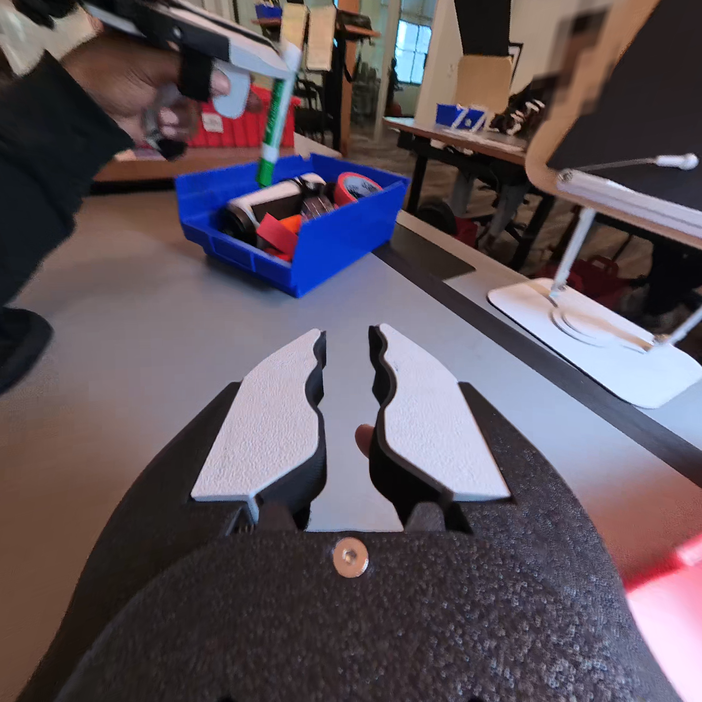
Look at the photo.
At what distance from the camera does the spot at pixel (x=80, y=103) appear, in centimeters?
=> It's about 22.9 cm away.
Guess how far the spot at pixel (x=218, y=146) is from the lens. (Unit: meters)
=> 0.716 m or so.
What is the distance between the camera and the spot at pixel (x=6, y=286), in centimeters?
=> Somewhere near 25.0 cm.
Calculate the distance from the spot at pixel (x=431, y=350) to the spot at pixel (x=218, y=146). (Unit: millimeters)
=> 747 mm or so.
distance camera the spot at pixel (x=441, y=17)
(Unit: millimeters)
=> Roughly 3741 mm from the viewpoint.
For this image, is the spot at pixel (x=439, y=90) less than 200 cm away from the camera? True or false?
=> False.
